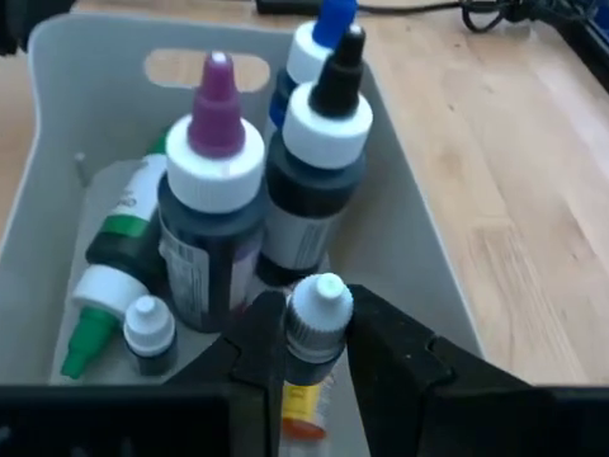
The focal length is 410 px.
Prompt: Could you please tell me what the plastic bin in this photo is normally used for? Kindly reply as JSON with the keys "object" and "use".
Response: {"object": "plastic bin", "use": "storing, organising and carrying small items"}

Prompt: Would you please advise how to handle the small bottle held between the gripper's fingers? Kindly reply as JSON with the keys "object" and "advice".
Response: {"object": "small bottle with a white cap", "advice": "Hold it upright with a gentle but secure grip, and avoid squeezing it hard or tipping it in case the contents leak."}

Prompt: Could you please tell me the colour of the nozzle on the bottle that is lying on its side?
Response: Green

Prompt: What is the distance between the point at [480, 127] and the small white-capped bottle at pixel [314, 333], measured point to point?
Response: Roughly 276 mm.

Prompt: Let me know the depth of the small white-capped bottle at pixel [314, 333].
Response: The small white-capped bottle at pixel [314, 333] sits about 93 mm away.

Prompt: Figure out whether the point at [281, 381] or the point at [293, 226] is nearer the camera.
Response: The point at [281, 381] is closer to the camera.

